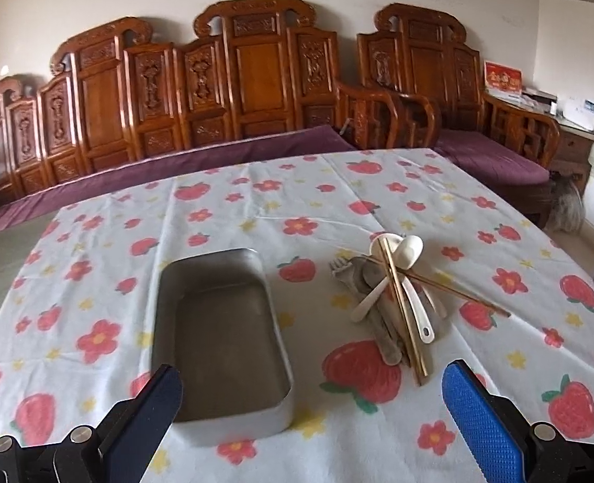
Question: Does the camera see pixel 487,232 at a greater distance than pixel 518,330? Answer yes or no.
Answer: yes

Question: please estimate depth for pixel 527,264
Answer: Roughly 41.2cm.

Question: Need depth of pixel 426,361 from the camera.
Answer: 29.7cm from the camera.

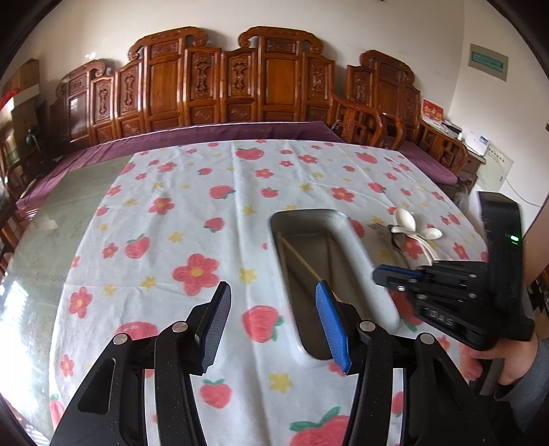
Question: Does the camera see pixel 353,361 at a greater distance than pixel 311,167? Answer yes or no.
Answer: no

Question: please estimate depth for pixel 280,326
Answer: Roughly 24.0cm.

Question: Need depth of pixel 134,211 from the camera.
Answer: 36.2cm from the camera.

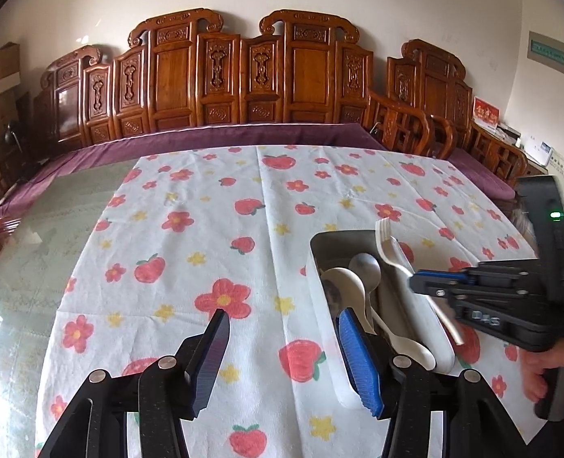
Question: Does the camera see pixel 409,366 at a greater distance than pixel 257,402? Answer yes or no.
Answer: no

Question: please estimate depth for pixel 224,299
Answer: Roughly 29.1cm.

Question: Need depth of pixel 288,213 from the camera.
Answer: 42.8cm from the camera.

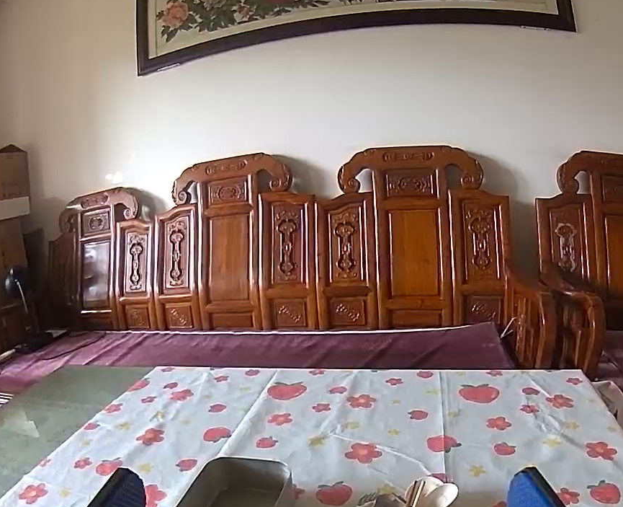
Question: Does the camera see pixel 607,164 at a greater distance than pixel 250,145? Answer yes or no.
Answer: no

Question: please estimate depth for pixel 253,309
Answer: Roughly 168.5cm.

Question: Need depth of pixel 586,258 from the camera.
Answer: 137.1cm from the camera.

